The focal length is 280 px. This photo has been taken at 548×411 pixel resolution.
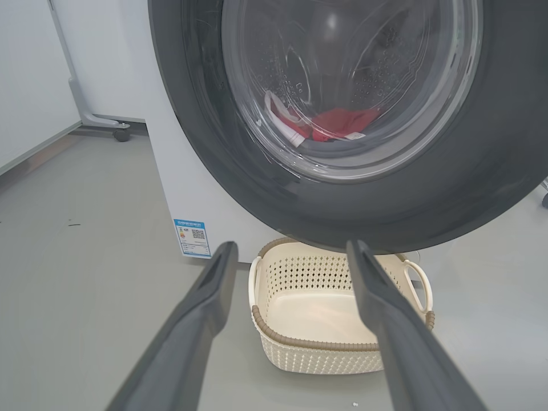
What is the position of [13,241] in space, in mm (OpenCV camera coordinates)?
(-502, 69, 549)

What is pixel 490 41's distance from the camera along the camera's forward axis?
26.1 centimetres

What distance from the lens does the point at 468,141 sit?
1.001 feet

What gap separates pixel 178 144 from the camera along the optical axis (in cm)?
37.7

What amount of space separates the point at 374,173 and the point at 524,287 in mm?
490

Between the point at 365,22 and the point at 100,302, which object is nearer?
the point at 365,22

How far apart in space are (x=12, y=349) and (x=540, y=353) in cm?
83.9

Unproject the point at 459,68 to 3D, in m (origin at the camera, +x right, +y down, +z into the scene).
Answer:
(0.206, -0.152, 0.293)

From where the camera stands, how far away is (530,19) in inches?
9.10

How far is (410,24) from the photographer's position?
0.31 meters

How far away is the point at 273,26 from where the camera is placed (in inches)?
12.43

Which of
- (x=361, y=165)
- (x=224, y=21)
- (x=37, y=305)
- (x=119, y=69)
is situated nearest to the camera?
(x=224, y=21)

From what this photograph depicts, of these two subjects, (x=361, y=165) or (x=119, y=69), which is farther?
(x=119, y=69)

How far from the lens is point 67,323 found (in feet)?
1.45

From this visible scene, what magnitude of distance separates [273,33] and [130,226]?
47.6 cm

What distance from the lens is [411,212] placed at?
344mm

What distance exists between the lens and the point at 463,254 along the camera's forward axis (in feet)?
2.00

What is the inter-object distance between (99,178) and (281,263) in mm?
537

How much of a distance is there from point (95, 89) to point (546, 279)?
121.1cm

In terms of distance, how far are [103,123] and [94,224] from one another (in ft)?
1.28

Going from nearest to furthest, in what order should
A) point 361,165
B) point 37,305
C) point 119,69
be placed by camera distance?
point 361,165 < point 37,305 < point 119,69

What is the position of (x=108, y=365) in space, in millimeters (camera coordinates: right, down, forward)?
(-234, 226, 405)

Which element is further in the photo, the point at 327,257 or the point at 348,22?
the point at 327,257
